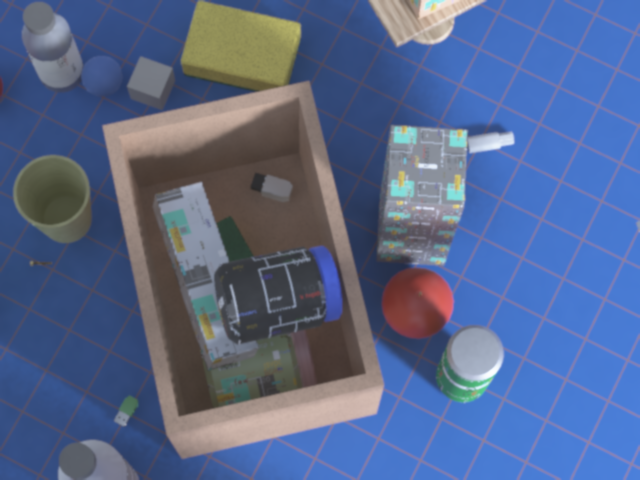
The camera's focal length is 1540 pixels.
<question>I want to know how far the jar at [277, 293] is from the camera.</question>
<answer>Around 4.5ft.</answer>
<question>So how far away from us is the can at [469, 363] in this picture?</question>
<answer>Around 4.7ft.</answer>
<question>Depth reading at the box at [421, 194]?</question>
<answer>Around 4.5ft.</answer>
